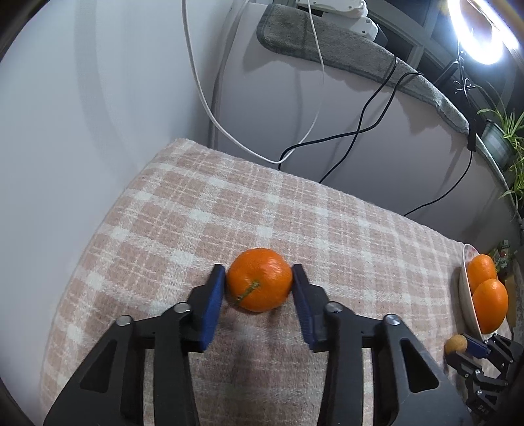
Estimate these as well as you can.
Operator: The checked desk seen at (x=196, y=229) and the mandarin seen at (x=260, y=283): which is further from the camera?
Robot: checked desk
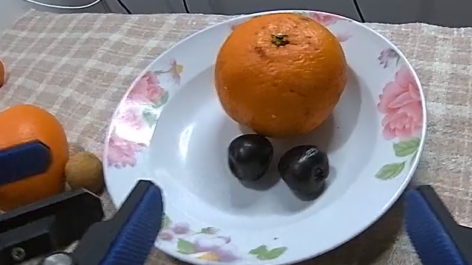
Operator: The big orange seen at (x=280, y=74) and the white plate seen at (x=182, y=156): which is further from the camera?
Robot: white plate
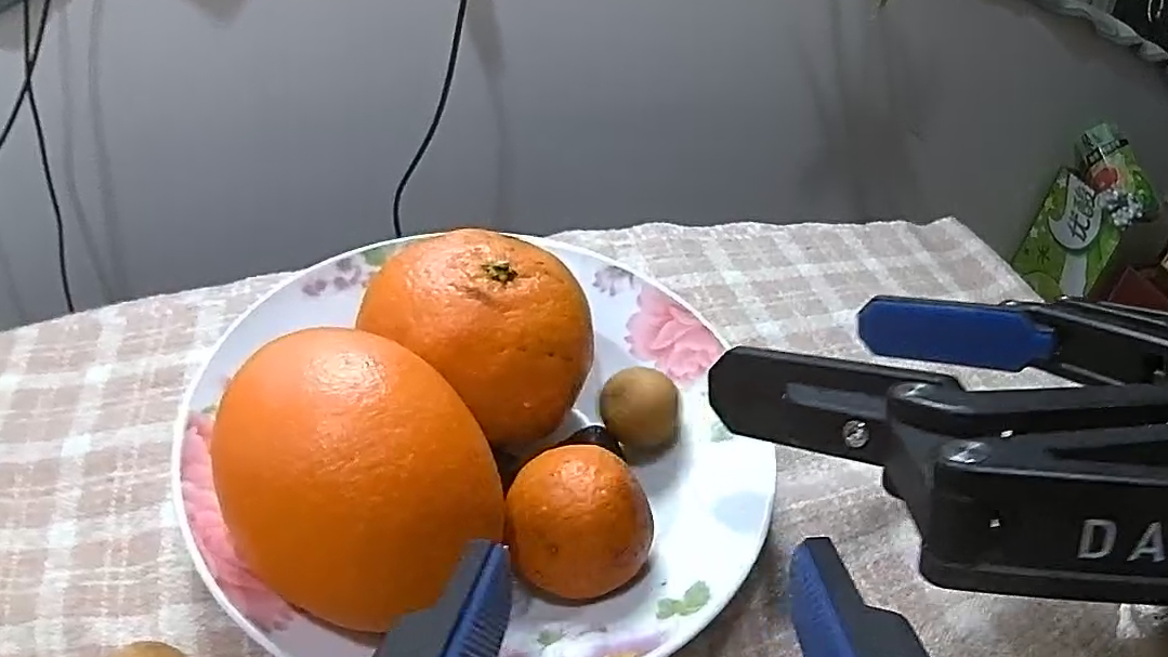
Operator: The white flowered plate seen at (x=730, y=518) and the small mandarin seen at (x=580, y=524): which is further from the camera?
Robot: white flowered plate
